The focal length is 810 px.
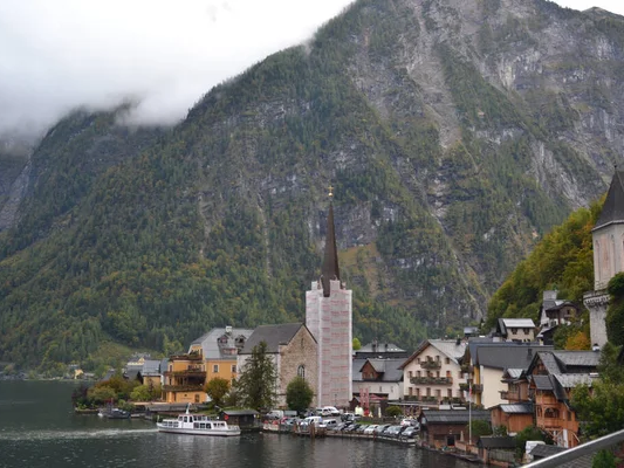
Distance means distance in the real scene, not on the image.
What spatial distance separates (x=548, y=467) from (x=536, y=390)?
5378 centimetres

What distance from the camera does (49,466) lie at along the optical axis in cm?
6982

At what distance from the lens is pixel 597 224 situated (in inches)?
2864

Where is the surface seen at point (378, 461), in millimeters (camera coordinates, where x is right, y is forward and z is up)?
(5812, 70275, -19844)

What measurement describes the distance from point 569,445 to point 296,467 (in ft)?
73.8

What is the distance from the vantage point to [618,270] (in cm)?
6837

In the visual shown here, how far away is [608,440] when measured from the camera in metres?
14.0

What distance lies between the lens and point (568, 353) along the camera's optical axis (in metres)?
63.5

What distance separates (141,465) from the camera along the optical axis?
70.1 meters

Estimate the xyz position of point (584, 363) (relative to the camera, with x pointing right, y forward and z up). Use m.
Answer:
(21.12, 62.67, -10.02)

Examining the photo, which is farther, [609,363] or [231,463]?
[231,463]

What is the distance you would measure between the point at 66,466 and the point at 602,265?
50.0 meters

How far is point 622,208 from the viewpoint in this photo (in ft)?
226

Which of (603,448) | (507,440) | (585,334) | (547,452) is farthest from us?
(585,334)

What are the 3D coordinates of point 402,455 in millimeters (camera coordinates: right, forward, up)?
(8230, 73684, -20264)

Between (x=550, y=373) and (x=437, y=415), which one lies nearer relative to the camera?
(x=550, y=373)

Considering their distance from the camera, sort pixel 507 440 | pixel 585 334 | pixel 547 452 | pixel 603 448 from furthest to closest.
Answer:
pixel 585 334 → pixel 507 440 → pixel 547 452 → pixel 603 448

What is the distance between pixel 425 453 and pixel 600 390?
30.4m

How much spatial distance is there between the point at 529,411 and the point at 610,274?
13.7m

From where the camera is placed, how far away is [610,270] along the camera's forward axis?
69675mm

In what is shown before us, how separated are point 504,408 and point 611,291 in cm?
1356

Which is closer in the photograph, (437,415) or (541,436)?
(541,436)

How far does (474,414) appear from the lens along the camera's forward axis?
251ft
